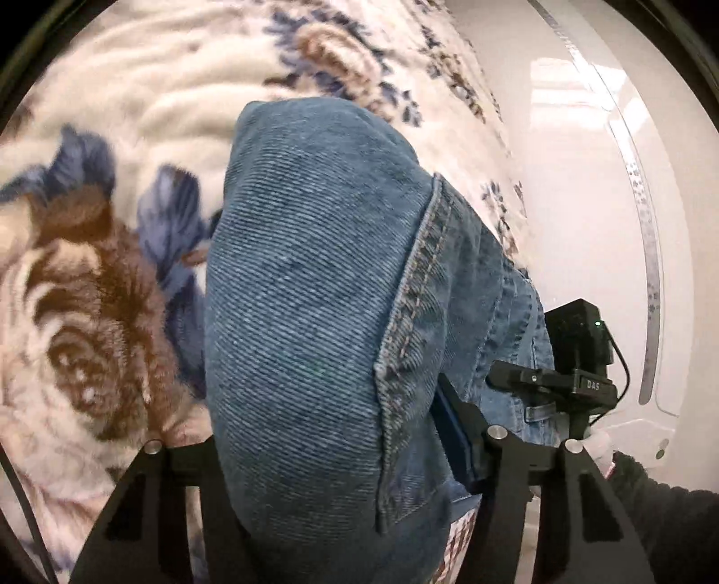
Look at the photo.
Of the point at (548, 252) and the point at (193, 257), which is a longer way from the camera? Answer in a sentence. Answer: Depth comparison of the point at (548, 252) and the point at (193, 257): the farther is the point at (548, 252).
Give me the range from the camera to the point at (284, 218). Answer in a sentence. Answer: The camera sees the point at (284, 218) at a depth of 61 millimetres.
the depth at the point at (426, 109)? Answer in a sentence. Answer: From the viewpoint of this photo, the point at (426, 109) is 251 millimetres away.
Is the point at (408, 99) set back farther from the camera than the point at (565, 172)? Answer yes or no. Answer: No.
